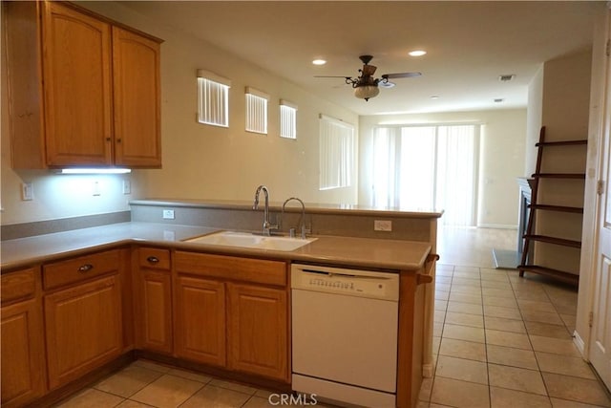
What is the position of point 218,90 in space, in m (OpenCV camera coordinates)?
(-0.96, -1.24, 4.38)

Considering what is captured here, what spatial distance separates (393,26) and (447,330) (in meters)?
2.74

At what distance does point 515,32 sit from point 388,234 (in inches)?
103

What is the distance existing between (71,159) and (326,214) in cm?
170

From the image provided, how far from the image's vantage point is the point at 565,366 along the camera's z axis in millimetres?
2789

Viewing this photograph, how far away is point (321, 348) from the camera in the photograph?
2.25m

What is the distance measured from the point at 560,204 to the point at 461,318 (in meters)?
2.26

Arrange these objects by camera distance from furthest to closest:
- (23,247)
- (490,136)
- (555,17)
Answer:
1. (490,136)
2. (555,17)
3. (23,247)

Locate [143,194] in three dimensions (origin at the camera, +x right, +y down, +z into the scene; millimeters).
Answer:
(-1417, -84, 3502)

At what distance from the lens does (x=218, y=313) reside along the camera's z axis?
2.49 meters

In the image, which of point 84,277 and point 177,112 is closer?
point 84,277

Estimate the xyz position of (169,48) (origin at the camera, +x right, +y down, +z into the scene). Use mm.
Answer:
(-1254, -1435, 3688)

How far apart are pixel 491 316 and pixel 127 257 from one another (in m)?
3.18

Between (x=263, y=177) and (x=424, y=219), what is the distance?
3111 mm

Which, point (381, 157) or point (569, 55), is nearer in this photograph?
point (569, 55)

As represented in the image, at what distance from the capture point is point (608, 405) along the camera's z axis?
2.34 m

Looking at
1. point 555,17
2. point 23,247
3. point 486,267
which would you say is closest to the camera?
point 23,247

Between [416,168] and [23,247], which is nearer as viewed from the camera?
[23,247]

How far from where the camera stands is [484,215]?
9.29 metres

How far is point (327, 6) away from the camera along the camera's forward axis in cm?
322

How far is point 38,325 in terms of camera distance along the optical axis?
7.07ft

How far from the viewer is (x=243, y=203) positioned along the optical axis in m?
3.24

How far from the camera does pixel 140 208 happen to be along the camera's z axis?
3.40 metres
